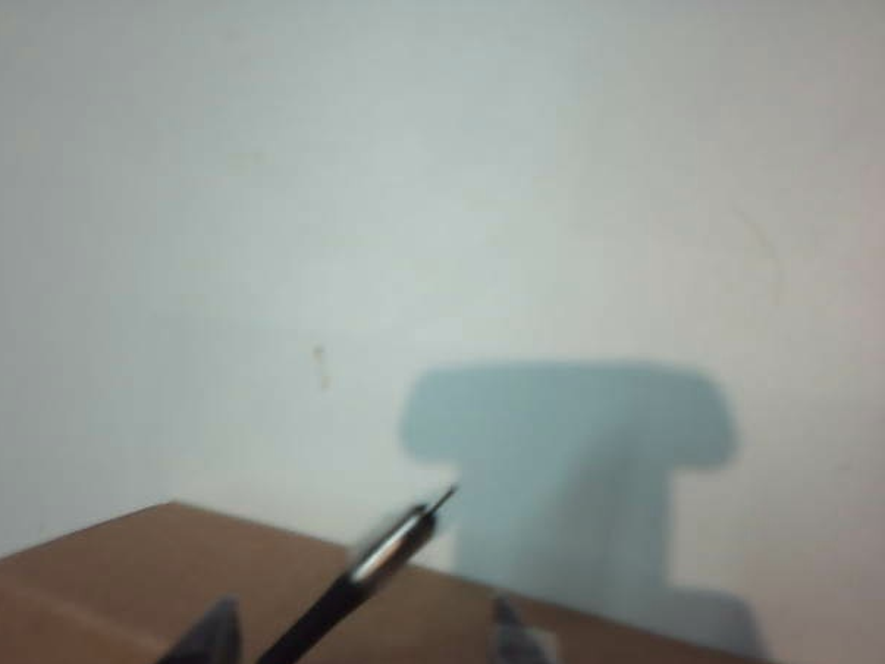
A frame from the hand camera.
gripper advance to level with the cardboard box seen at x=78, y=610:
41 mm
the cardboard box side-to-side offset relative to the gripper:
left: 72 mm
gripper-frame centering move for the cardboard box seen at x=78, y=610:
left: 72 mm, down: 47 mm
